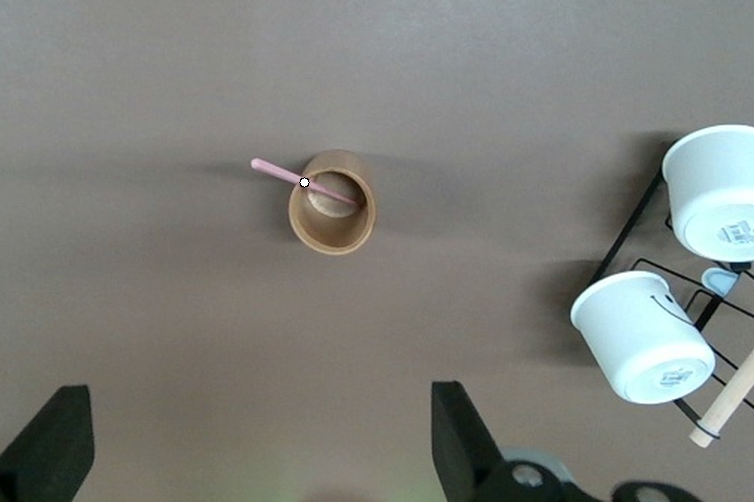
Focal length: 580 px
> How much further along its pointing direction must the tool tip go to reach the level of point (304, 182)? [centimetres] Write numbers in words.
thirty-six centimetres
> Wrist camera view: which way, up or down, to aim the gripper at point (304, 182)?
up
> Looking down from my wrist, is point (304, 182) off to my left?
nope
